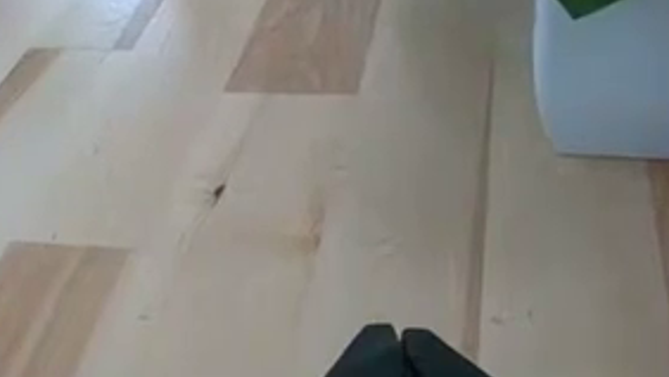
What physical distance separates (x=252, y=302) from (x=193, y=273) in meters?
0.02

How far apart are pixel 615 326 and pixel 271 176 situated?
0.10 meters

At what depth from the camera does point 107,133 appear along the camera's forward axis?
25.3 cm

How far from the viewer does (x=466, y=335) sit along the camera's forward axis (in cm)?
18.0

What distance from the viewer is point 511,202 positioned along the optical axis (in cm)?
21.1

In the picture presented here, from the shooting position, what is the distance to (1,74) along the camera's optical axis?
0.29 m

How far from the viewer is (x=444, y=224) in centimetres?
20.8

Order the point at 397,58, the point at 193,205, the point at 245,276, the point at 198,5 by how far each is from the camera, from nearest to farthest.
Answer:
1. the point at 245,276
2. the point at 193,205
3. the point at 397,58
4. the point at 198,5

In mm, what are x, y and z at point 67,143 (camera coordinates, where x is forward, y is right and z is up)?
(250, -87, 14)

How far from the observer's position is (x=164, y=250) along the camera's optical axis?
0.21 metres

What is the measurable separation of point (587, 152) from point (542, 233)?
33 mm

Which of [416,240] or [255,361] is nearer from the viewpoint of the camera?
[255,361]

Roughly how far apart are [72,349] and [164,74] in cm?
12.0

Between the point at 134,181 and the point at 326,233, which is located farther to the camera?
the point at 134,181

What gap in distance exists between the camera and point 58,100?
0.887ft

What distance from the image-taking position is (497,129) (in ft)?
0.77

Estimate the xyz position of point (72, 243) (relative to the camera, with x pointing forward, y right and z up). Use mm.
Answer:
(215, -74, -16)

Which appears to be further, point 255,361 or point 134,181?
point 134,181

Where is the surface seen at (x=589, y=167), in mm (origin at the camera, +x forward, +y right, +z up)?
(219, 72, 6)

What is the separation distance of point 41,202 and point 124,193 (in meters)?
0.03

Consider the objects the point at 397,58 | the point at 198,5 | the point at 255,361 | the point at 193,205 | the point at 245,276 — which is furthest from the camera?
the point at 198,5

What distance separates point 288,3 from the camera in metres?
0.31
